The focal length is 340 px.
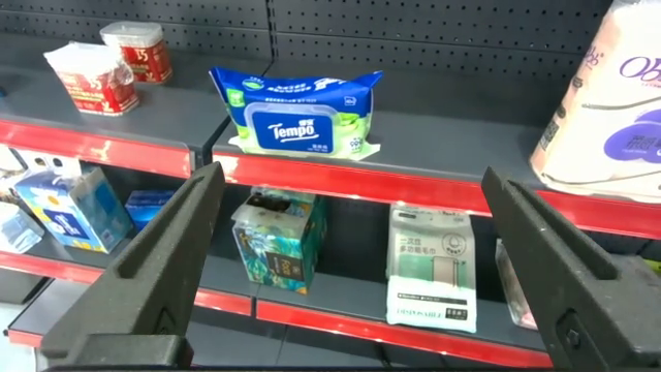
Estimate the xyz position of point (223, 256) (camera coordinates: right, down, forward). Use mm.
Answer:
(-245, 147, 779)

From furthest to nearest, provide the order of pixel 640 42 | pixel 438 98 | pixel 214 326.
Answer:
pixel 214 326, pixel 438 98, pixel 640 42

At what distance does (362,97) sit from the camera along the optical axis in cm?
37.0

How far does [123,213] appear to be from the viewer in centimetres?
78.8

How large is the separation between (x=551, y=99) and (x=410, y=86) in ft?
0.733

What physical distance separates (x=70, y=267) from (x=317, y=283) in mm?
557

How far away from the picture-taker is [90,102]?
482 mm

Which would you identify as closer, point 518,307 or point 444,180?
point 444,180

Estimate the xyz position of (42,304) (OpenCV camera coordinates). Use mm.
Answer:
(-933, 361, 1102)

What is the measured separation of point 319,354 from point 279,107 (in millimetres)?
843

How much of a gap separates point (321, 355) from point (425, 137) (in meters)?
0.781

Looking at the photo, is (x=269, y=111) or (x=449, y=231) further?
(x=449, y=231)

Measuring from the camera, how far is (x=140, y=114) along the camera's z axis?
497mm

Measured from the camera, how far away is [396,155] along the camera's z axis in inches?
17.22

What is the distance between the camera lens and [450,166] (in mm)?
423

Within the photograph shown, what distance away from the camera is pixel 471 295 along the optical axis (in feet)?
2.195

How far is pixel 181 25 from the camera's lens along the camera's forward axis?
63.8cm

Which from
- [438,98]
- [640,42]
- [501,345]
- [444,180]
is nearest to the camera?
[640,42]

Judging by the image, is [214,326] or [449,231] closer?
[449,231]

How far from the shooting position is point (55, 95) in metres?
0.532

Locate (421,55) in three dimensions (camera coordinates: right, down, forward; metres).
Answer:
(0.158, -0.239, 0.595)

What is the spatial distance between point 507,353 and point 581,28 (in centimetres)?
58.2

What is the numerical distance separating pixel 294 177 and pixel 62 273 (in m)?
0.699
